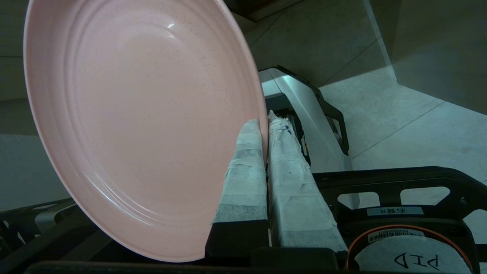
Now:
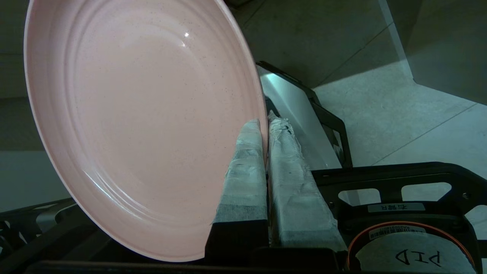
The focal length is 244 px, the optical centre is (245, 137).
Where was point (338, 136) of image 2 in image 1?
[338, 125]
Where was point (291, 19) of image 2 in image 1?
[300, 31]
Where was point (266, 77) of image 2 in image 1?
[282, 77]
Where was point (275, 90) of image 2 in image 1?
[289, 87]
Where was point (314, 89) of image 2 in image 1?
[319, 88]
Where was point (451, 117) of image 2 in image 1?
[427, 111]
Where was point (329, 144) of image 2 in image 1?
[332, 133]
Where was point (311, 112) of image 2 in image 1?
[317, 105]
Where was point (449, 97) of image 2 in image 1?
[425, 96]
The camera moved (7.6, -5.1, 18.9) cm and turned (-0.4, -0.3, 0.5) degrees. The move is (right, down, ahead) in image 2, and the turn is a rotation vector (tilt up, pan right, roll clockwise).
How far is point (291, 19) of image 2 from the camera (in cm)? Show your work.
In image 1: (300, 31)
Lens distortion: small
With the camera's turn undone = (300, 31) rotated by (0.4, 0.3, -0.5) degrees = (301, 28)
Shift in x = 301 − 291 = 10 px
Pixels from centre = 301 − 245 = 56 px
Depth = (focal length × move right − pixels from centre × move ahead) / shift = (244 × 7.6 − 56 × 18.9) / 10 = (1854.4 − 1058.4) / 10 = 796 / 10 = 79.6 cm
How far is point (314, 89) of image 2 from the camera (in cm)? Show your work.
In image 1: (319, 88)
Lens distortion: small
With the camera's turn undone = (319, 88) rotated by (0.4, 0.3, -0.5) degrees = (320, 85)
Shift in x = 320 − 314 = 6 px, too small to triangulate
Depth by eye ≈ 84.5 cm
